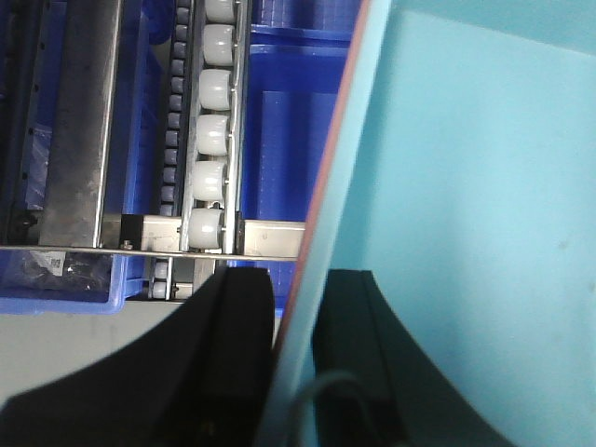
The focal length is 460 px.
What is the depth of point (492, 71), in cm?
20.4
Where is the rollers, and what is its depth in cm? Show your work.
Location: (212, 140)
Opposite edges: (195, 123), (233, 126)
Apparent size = √((233 − 195)² + (126 − 123)²) = 38 px
True size ≈ 2.7 cm
Distance from the camera = focal length × true size ÷ apparent size = 460 × 2.7 ÷ 38 = 32.7 cm
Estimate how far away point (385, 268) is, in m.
0.179
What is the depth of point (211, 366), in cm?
8.2
